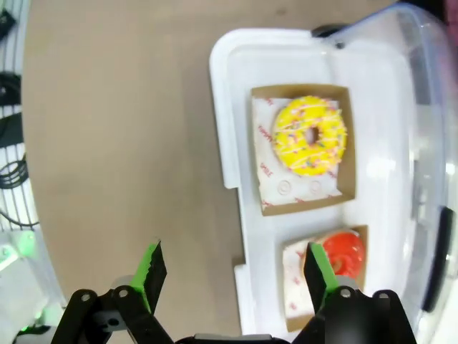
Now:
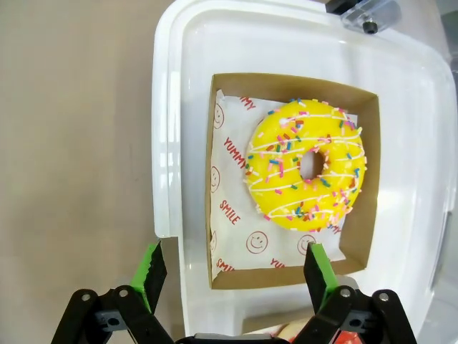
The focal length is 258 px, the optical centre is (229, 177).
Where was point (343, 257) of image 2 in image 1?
[340, 193]
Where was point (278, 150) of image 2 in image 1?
[292, 128]
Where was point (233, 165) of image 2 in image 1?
[264, 140]
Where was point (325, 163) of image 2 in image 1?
[319, 133]
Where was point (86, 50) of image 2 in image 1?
[156, 73]
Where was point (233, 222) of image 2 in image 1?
[269, 176]
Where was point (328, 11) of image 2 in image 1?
[313, 36]
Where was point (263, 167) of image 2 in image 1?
[285, 139]
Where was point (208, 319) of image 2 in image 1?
[258, 246]
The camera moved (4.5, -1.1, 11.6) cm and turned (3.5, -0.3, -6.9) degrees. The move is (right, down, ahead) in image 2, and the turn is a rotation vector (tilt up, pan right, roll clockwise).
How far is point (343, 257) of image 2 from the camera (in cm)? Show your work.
In image 1: (340, 193)
Lens distortion: too large to triangulate
Depth ≈ 20.9 cm
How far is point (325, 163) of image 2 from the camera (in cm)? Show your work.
In image 1: (319, 133)
Lens distortion: too large to triangulate
Depth ≈ 17.3 cm
